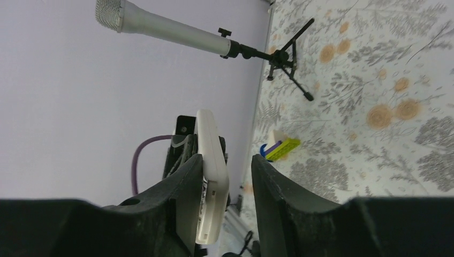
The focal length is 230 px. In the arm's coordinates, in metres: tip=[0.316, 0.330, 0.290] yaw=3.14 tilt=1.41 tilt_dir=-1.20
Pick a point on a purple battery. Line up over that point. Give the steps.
Purple battery: at (269, 151)
Going straight down, the gripper lands at: (227, 159)
Gap right in the image ~ -0.331 m (as if seen from straight overhead; perspective puts the point's pixel right of the landing spot)
Gap up in the image ~ 0.087 m
Image right, in the arm's axes = (cos(yaw), sin(yaw)) = (cos(3.14), sin(3.14)) = (-1.000, 0.002)
Image up, in the arm's axes = (-sin(yaw), cos(yaw)) = (-0.002, -1.000)
Move = gap right * image right + gap up * image up = -0.331 * (-1.000, 0.002) + 0.087 * (-0.002, -1.000) = (0.331, -0.088) m
New position = tip + move = (0.316, 0.330) + (0.331, -0.088) = (0.647, 0.242) m
Distance to move = sqrt(0.331**2 + (-0.088)**2) = 0.342 m
Lined up to begin with (within 0.02 m)? 0.342 >= 0.02, so no
